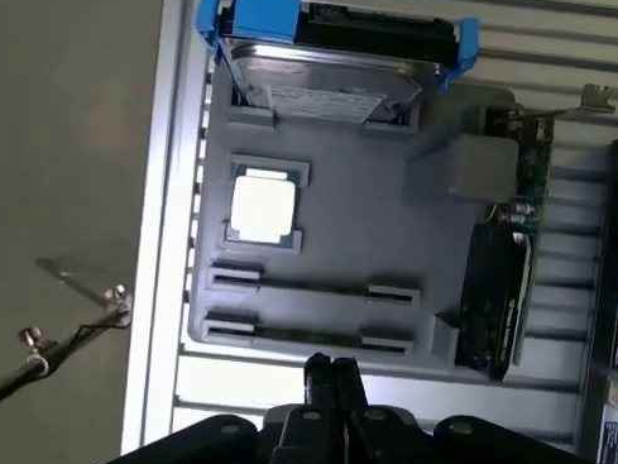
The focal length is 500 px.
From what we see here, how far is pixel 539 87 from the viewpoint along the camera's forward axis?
369 millimetres

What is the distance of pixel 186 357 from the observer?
366 mm

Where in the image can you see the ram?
(311, 288)

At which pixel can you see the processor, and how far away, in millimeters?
(263, 205), 341 millimeters

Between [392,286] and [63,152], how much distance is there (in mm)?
1106

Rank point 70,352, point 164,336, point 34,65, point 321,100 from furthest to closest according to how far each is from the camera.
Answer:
point 34,65 → point 70,352 → point 164,336 → point 321,100

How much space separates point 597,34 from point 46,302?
1.244 m

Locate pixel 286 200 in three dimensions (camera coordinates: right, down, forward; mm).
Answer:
(-16, -22, 342)

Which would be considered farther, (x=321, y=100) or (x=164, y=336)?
(x=164, y=336)

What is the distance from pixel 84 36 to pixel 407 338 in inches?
46.57

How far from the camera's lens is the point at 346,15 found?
0.206m

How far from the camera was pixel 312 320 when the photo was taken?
1.171 ft

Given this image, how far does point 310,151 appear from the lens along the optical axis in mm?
354

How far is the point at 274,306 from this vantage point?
0.356 meters

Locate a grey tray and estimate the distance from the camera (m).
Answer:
(369,226), 0.357 m

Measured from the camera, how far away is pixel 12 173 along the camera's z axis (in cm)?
119.9

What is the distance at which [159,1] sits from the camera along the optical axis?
119.6 centimetres

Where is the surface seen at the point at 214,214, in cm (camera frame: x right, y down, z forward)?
(-6.7, -1.3, 35.1)

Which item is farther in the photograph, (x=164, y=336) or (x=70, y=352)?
(x=70, y=352)

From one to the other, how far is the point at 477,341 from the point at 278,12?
0.741 ft
